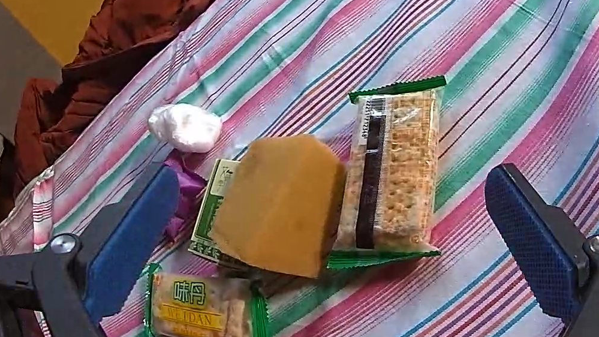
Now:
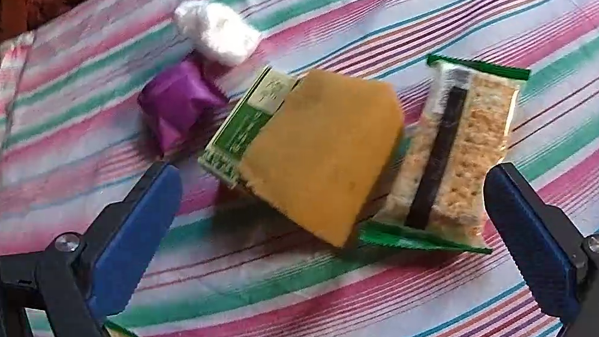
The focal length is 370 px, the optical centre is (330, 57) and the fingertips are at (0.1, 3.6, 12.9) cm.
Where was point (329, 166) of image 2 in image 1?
[278, 218]
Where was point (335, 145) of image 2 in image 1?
[277, 199]
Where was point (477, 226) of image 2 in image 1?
[418, 234]
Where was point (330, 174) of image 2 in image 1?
[281, 225]
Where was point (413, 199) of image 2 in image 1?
[356, 225]
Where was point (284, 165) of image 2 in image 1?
[245, 227]
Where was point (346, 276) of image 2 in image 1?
[329, 301]
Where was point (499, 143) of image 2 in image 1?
[423, 155]
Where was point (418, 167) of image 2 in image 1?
[355, 197]
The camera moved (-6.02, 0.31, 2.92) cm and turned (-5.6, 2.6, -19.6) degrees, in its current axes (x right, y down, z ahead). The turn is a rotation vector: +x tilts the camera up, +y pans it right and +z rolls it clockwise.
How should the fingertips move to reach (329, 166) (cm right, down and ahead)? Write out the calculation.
Same point in image 1: (278, 218)
Lens distortion: too large to triangulate
Estimated depth ≈ 14.6 cm
Right of the camera = (x - centre x) * depth / focal length = (329 - 330) * 14.6 / 370 = 0.0 cm
Down from the camera = (y - centre y) * depth / focal length = (166 - 57) * 14.6 / 370 = 4.3 cm
Offset = (right, down, depth) - fingertips = (0.0, 4.3, 14.6) - (0.1, 3.6, 12.9) = (-0.1, 0.7, 1.7) cm
Is that point where the fingertips would close? maybe
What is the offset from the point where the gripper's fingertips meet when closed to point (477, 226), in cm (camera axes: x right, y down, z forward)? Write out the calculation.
Same point in image 1: (418, 234)
Lens distortion: too large to triangulate
Estimated depth ≈ 14.6 cm
Right of the camera ≈ 6.7 cm
Down from the camera ≈ 7.7 cm
Offset = (right, down, depth) - fingertips = (6.7, 7.7, 14.6) - (0.1, 3.6, 12.9) = (6.6, 4.1, 1.7) cm
Is that point where the fingertips would close? no
